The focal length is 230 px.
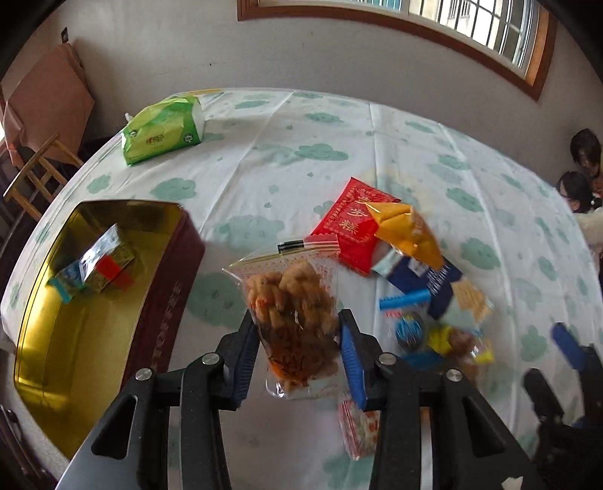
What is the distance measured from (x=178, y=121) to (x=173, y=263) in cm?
24.2

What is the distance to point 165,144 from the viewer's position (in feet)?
0.903

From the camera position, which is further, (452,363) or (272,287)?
(452,363)

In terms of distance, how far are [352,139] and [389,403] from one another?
34.2 centimetres

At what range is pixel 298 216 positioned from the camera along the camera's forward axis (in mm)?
226

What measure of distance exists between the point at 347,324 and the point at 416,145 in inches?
13.98

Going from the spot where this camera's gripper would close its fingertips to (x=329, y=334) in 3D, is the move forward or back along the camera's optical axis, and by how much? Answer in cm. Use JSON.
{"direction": "back", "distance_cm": 2.4}

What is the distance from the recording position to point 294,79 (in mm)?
908

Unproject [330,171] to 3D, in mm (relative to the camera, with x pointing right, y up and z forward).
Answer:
(36, 102, 266)

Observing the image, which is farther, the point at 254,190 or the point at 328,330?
the point at 254,190

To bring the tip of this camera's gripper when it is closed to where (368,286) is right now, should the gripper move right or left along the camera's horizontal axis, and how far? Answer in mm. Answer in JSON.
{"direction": "right", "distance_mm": 57}

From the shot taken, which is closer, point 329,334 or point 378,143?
point 329,334

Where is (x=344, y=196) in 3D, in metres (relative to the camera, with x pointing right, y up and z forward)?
(0.045, 0.060, 0.226)

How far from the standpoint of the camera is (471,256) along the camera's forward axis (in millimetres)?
208

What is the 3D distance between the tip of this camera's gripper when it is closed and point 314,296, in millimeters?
33

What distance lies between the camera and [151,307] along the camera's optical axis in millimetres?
125

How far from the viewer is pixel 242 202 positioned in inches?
9.20

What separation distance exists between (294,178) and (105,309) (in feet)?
0.815

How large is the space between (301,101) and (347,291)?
400 mm

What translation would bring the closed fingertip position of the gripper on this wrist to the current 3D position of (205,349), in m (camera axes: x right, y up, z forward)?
(-0.072, -0.036, 0.025)

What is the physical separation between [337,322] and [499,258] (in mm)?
250

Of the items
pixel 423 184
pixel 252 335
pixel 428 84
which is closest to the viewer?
pixel 252 335

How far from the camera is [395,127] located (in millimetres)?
354

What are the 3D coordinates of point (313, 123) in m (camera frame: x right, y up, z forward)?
(0.022, 0.217, 0.335)

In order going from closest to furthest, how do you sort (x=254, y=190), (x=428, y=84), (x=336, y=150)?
1. (x=254, y=190)
2. (x=336, y=150)
3. (x=428, y=84)

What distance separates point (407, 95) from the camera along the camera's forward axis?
81.9cm

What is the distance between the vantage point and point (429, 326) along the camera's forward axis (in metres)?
0.152
